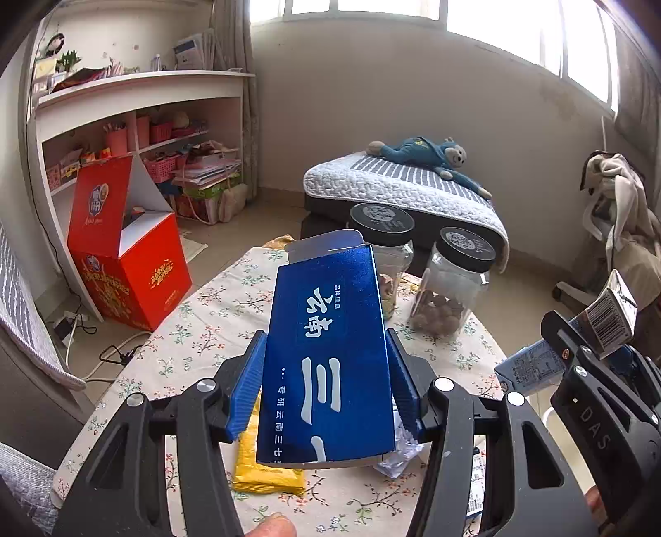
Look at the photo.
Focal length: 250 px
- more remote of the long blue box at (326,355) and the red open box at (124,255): The red open box.
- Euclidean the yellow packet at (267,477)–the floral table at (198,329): 246 millimeters.
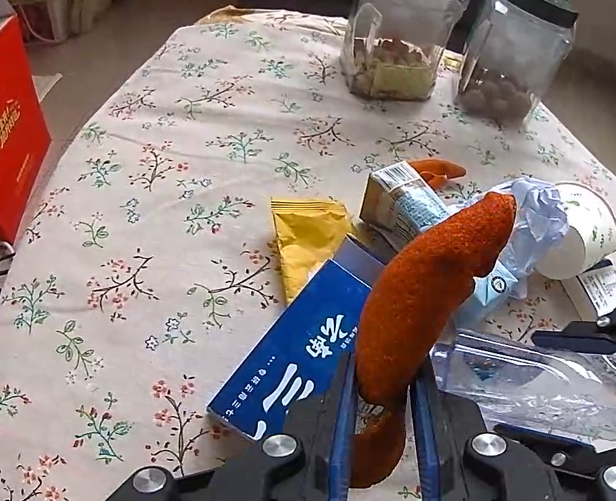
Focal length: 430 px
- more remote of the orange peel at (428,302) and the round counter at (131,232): The round counter.
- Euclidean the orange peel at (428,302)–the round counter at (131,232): 261 millimeters.
